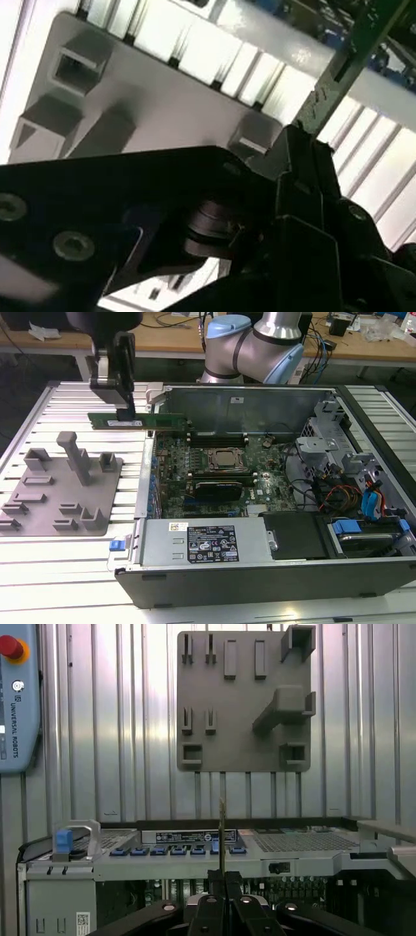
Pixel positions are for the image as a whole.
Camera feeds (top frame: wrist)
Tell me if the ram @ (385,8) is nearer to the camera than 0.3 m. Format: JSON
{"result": true}

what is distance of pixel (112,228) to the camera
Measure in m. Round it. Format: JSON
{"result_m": 0.08}

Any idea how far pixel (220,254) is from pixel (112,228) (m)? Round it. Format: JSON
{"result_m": 0.04}

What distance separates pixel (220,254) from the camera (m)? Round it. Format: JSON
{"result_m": 0.11}

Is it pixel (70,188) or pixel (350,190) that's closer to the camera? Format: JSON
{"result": "pixel (70,188)"}

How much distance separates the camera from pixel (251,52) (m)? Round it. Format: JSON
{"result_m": 0.39}

